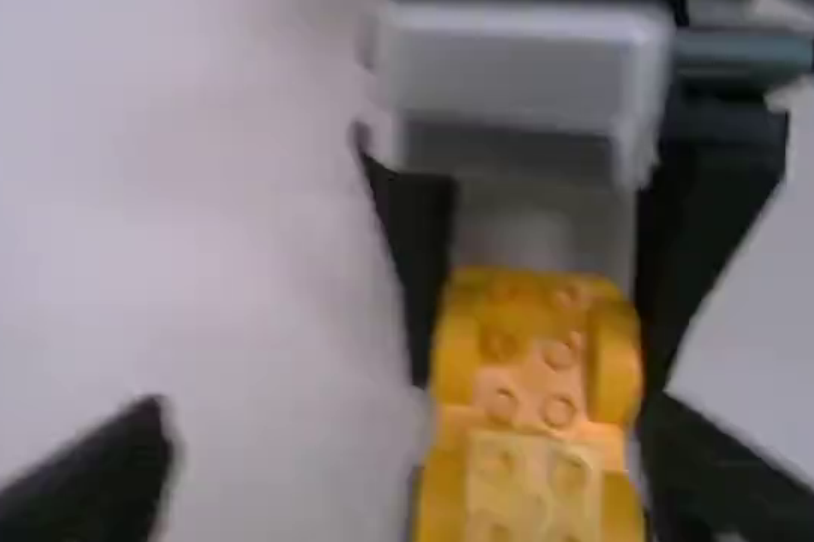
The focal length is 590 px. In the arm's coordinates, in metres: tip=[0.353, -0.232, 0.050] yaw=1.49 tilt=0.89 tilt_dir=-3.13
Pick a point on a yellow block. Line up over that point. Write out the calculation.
Yellow block: pixel (536, 366)
Going straight down, the gripper lands at: (429, 441)
Error right in the image ≈ 0.028 m
Error up in the image ≈ 0.017 m
Image right, in the arm's axes = (cos(yaw), sin(yaw)) = (cos(1.49), sin(1.49)) = (0.081, 0.997)
Image up, in the arm's axes = (-sin(yaw), cos(yaw)) = (-0.997, 0.081)
Move = error right · image right + error up · image up = 0.028 · (0.081, 0.997) + 0.017 · (-0.997, 0.081) = (-0.015, 0.029) m
Target = tip + move = (0.353, -0.232) + (-0.015, 0.029) = (0.338, -0.203) m
Length of the move = √((-0.015)² + 0.029²) = 0.033 m
Lined up before the move (within 0.02 m)? 0.033 ≥ 0.02, so no
